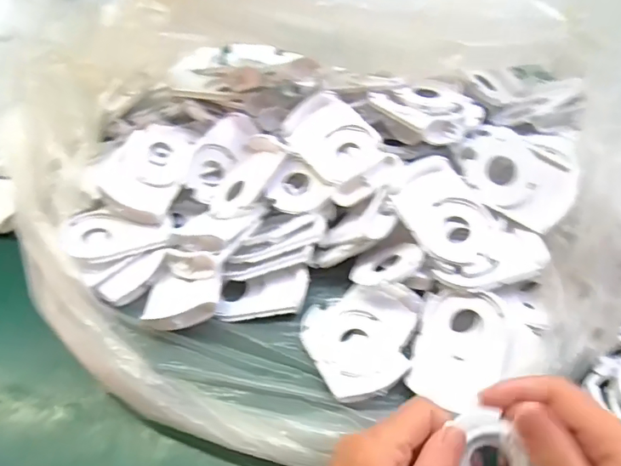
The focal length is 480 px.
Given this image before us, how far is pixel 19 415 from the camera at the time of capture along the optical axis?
325 mm

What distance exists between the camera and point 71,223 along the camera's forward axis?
39.2 centimetres

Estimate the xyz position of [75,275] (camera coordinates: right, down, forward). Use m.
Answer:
(-0.170, 0.030, 0.349)

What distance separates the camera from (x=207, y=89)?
47.1cm

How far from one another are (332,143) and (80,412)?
0.275 metres

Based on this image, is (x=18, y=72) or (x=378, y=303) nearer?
(x=378, y=303)

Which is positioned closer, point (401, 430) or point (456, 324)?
point (401, 430)

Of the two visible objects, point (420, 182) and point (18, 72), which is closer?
point (420, 182)

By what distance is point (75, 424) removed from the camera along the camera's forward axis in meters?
0.324

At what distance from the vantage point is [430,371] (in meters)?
0.332

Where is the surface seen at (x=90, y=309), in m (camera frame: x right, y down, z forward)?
(-0.152, 0.053, 0.335)

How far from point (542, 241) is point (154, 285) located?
0.994 ft

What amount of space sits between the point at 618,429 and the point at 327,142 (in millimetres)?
277

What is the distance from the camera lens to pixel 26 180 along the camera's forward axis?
38.4 cm

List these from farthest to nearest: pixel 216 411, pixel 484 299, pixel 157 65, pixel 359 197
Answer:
pixel 157 65 > pixel 359 197 > pixel 484 299 > pixel 216 411

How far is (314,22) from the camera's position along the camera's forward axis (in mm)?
385

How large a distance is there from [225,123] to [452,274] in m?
0.237

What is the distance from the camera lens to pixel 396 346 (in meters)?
0.347

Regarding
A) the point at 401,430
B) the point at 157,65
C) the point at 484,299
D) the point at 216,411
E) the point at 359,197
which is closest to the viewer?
the point at 401,430

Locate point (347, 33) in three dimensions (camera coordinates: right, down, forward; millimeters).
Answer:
(30, -163, 396)

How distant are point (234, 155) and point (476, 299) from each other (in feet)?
0.783

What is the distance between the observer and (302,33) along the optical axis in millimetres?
393

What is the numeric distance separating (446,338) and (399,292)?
4.9cm
